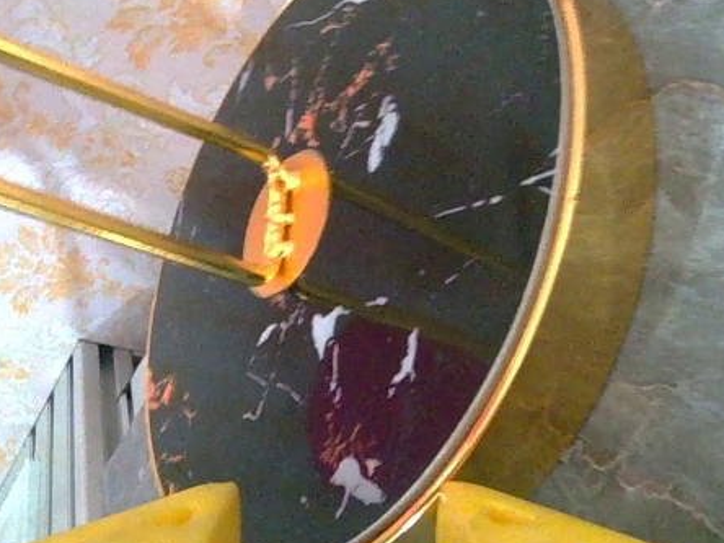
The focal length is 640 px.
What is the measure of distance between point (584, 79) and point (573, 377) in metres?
0.043

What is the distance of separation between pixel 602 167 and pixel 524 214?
0.041ft

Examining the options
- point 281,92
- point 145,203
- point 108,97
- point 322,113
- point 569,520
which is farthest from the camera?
point 145,203

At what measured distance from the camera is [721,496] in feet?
0.264

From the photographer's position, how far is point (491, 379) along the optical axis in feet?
0.290

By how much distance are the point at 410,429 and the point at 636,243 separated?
43mm

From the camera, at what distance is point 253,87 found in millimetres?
184

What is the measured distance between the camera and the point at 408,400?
10.0 cm

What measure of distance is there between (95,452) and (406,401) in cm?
23.1

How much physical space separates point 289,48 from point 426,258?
3.63 inches

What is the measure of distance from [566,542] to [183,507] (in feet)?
0.153

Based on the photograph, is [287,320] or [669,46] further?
[287,320]

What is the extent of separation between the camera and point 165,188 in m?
0.298

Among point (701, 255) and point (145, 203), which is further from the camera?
point (145, 203)

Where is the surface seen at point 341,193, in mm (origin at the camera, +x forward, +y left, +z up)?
(131, 4, 16)

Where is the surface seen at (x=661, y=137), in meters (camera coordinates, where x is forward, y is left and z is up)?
(0.100, -0.046, 0.021)

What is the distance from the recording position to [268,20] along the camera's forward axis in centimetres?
26.7

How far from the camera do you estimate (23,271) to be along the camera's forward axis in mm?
299

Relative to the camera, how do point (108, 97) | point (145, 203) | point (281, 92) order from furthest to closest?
point (145, 203), point (281, 92), point (108, 97)

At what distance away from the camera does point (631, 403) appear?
3.64 inches

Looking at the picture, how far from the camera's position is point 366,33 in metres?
0.140

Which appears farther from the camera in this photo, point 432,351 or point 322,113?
point 322,113

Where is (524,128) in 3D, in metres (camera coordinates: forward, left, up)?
(0.096, -0.024, 0.021)
